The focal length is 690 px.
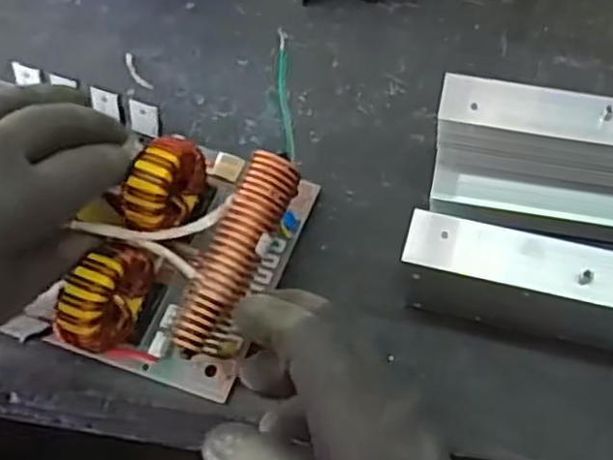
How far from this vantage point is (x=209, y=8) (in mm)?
459

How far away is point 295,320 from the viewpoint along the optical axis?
0.30 meters

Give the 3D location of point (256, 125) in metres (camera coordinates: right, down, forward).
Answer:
(-0.027, -0.063, 0.425)

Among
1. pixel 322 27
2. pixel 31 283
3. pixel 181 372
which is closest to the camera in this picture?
pixel 31 283

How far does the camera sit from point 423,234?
30.0 cm

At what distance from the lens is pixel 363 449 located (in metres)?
0.27

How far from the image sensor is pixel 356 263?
0.38 meters

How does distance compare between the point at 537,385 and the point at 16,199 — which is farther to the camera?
the point at 537,385

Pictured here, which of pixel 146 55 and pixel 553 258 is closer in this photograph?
pixel 553 258

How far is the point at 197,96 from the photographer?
43.7 cm

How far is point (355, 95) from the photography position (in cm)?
42.3

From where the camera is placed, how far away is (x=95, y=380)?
38.4 cm

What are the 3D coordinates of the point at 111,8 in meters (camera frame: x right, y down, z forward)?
(-0.120, -0.144, 0.473)

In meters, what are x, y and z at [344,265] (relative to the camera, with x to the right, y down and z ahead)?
(0.023, 0.019, 0.385)

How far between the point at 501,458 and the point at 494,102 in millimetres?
178

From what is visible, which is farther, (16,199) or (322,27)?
(322,27)

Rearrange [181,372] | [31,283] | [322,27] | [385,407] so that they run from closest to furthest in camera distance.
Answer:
[385,407], [31,283], [181,372], [322,27]

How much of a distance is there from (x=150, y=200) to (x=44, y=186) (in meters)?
0.06

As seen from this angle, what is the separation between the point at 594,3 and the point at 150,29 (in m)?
0.29

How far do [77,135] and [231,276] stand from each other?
0.10 m

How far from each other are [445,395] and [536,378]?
0.05 meters

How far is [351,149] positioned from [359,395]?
0.17 meters

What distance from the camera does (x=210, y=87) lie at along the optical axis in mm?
439
